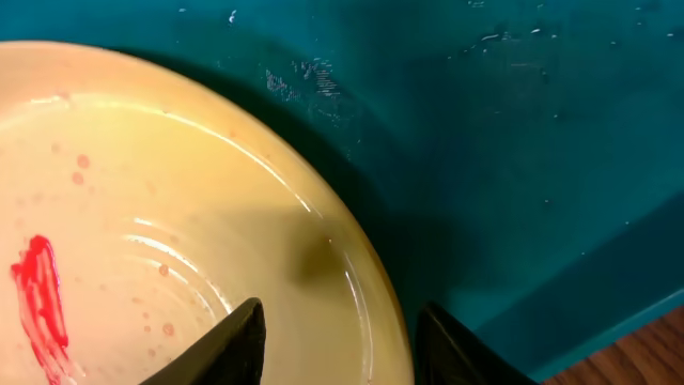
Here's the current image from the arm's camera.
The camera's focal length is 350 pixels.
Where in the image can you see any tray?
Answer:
(513, 160)
